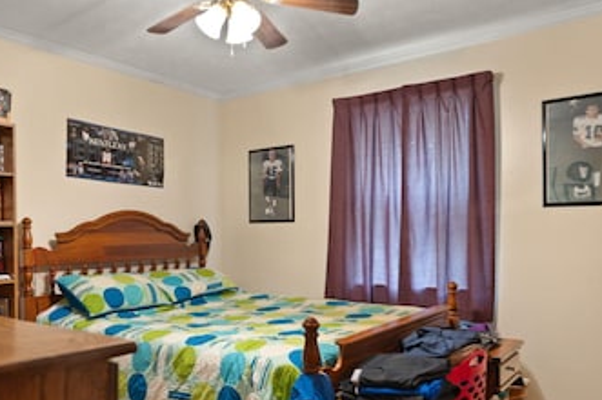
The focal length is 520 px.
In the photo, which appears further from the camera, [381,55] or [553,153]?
[381,55]

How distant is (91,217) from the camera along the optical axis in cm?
402

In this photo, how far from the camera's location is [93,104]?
13.4ft

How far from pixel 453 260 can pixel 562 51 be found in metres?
1.51

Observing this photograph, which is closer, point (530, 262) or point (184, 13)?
point (184, 13)

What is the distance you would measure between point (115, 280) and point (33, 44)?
1786mm

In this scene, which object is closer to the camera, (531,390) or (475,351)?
(475,351)

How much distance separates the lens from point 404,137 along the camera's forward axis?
13.3ft

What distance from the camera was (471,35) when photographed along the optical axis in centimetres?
387

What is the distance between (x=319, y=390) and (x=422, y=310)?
5.19 feet

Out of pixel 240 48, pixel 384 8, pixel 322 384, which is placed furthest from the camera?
pixel 240 48

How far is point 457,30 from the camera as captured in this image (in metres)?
3.81

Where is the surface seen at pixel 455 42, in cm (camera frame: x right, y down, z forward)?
(108, -110, 395)

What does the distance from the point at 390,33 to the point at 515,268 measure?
6.01 feet

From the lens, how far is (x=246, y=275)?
16.0ft

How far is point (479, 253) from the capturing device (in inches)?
144

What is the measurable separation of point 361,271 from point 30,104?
274 cm

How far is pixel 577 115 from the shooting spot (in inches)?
138

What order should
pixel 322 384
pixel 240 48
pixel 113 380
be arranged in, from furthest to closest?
pixel 240 48, pixel 322 384, pixel 113 380

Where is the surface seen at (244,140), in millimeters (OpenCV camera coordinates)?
(-548, -538, 5012)

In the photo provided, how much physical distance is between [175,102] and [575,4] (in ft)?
10.2

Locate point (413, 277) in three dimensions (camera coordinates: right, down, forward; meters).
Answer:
(0.82, 0.59, 3.91)

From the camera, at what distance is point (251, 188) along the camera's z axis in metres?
4.91
